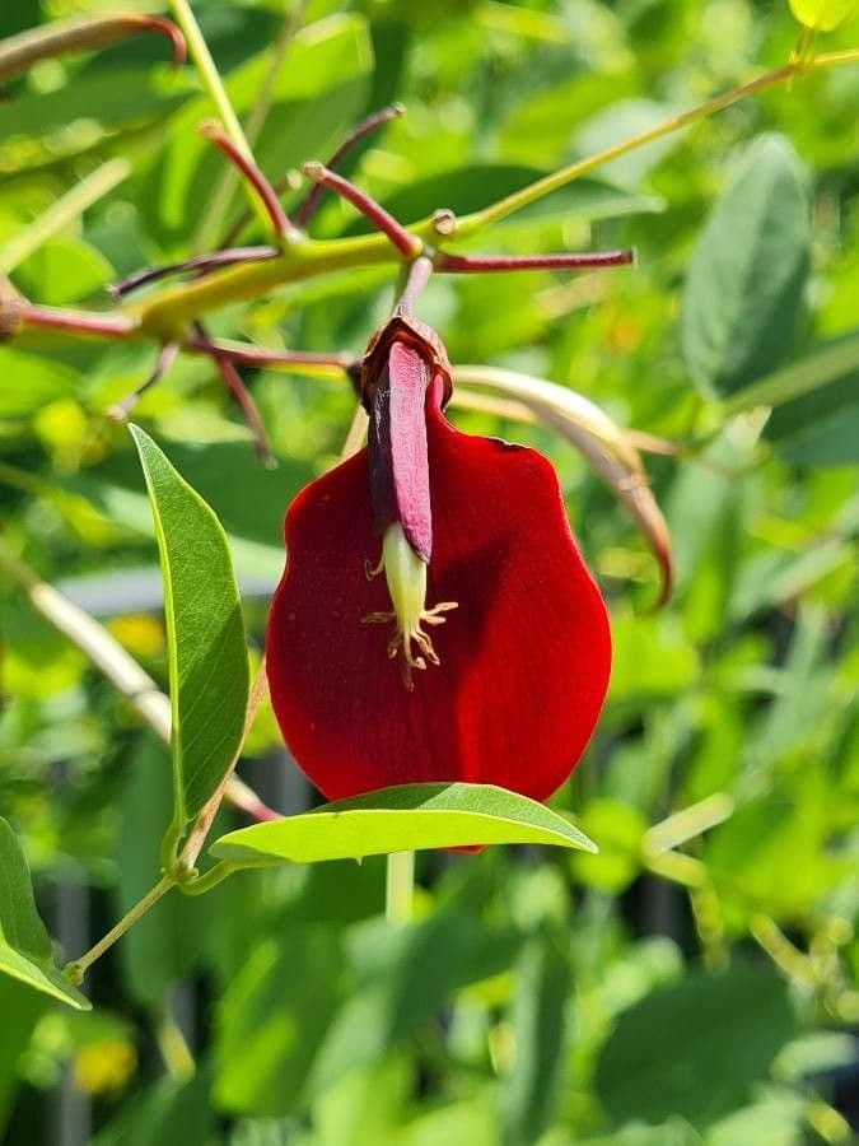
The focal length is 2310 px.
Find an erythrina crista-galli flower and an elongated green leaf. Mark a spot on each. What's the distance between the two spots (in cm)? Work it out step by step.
Erythrina crista-galli flower: pixel (432, 602), depth ≈ 24.2 cm
Elongated green leaf: pixel (196, 632), depth ≈ 23.6 cm
Offset across the image ≈ 2.4 cm
Depth offset = 24.2 - 23.6 = 0.6 cm
Straight-line distance = √(offset across the image² + depth offset²) = √(2.4² + 0.6²) = 2.5 cm
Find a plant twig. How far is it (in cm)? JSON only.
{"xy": [341, 155], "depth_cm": 28.5}
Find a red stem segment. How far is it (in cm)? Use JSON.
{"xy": [532, 261], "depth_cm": 25.5}
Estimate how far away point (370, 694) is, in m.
0.237
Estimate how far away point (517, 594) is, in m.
0.235
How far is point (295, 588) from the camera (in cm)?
23.1
